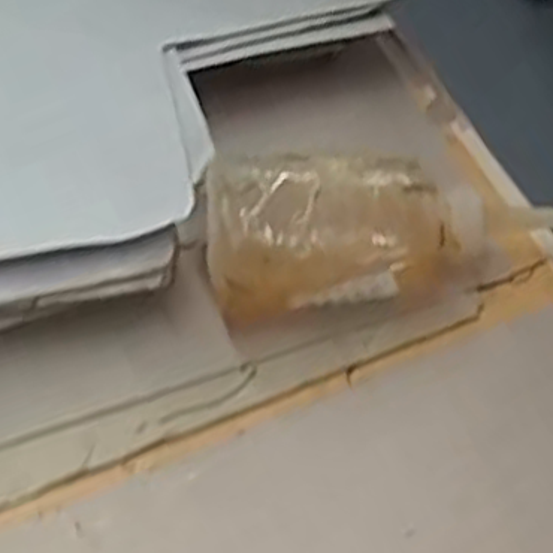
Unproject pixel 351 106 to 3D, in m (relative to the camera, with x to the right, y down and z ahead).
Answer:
(0.038, -0.087, 0.521)

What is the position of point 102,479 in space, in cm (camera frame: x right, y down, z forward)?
(-6.8, 8.0, 41.9)

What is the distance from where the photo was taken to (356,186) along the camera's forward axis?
41.4 centimetres

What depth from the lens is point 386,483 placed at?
1.304 ft

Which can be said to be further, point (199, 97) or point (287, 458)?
point (199, 97)

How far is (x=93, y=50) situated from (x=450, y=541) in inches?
15.59

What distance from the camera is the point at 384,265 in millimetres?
413

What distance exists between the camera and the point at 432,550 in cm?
39.0

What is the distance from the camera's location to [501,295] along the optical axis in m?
0.446

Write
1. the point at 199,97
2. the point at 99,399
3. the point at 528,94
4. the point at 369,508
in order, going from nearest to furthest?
the point at 369,508 < the point at 99,399 < the point at 199,97 < the point at 528,94

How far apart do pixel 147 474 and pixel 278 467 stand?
0.173ft

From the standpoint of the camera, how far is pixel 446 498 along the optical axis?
395mm

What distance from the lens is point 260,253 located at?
1.340 feet

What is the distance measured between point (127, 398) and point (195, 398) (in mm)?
27

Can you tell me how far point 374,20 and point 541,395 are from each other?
7.74 inches

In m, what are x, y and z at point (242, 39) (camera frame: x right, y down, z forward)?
(-0.016, -0.112, 0.483)

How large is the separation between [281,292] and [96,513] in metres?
0.111

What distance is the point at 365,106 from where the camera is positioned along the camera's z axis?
1.718 feet

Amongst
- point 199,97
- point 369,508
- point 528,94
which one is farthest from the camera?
point 528,94

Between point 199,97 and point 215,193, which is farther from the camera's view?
point 199,97

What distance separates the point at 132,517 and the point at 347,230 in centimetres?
13.9

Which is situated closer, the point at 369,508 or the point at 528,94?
the point at 369,508

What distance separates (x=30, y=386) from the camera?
0.451 meters
